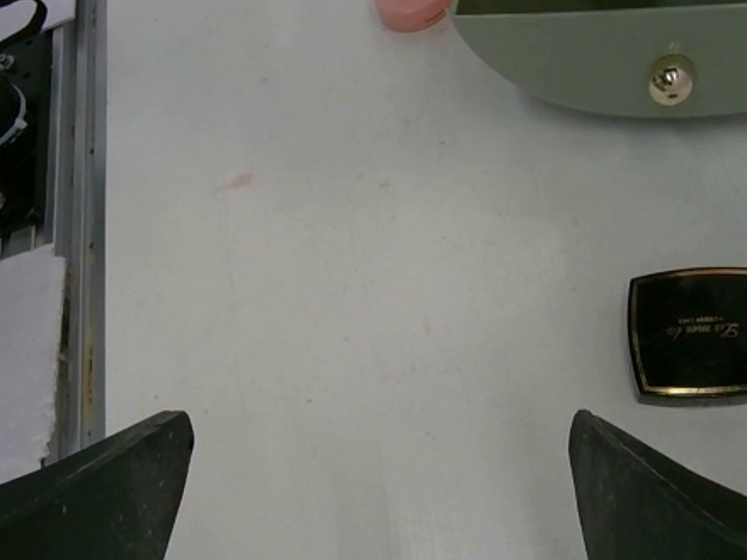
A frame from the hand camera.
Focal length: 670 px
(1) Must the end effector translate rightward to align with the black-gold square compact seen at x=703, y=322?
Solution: Yes
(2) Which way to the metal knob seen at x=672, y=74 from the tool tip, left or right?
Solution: Right, as far as I can tell.
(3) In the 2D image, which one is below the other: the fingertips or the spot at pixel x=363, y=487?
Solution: The spot at pixel x=363, y=487 appears below the fingertips in the 2D image.
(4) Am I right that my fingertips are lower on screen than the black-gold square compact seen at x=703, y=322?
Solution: Yes.
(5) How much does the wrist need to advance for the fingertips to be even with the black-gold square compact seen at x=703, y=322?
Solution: Looks like 13.2 cm.
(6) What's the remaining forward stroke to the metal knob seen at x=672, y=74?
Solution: 23.1 cm in the pointing direction.
